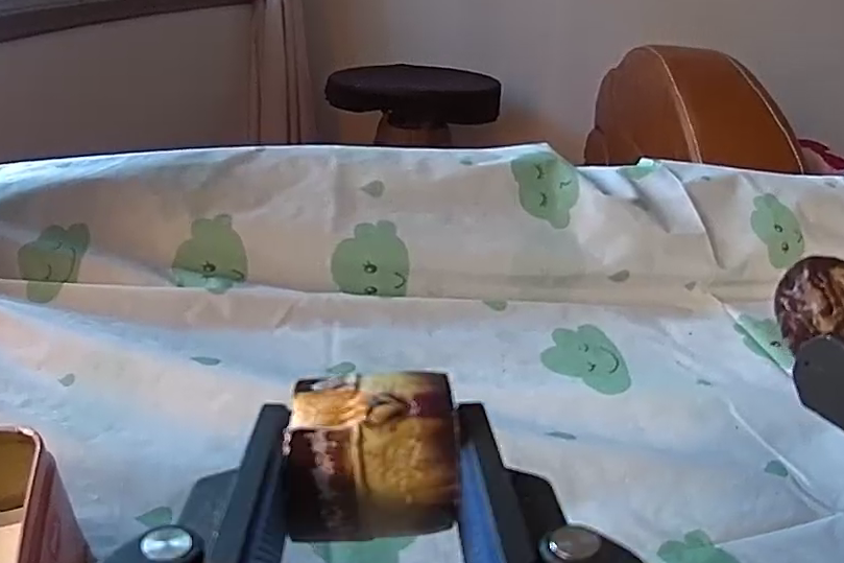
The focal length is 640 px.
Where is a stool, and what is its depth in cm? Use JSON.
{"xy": [420, 100], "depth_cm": 195.6}
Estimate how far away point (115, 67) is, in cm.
156.6
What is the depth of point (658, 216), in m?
0.377
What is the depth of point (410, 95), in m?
1.951
